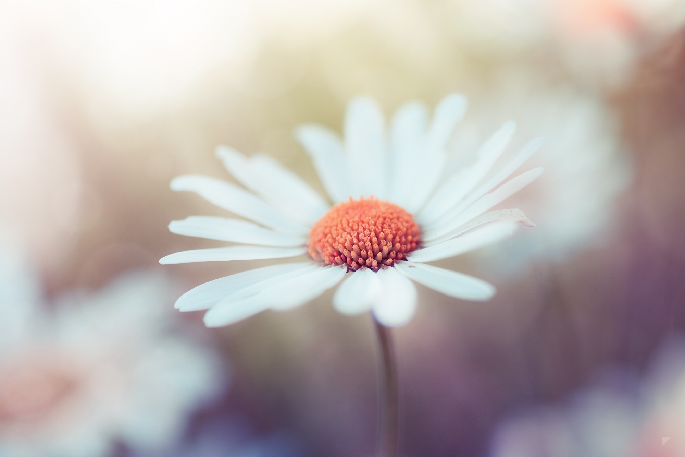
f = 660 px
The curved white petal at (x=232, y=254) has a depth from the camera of 2.9 in.
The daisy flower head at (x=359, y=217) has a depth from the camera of 3.2 in.
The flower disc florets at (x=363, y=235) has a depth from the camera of 3.1 in.
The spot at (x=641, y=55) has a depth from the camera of 4.2 in.
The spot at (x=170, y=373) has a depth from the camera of 4.2 in.
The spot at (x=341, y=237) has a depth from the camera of 3.1 in.
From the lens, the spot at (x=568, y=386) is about 4.3 in away.
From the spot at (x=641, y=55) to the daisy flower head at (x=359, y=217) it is 2.4 in.
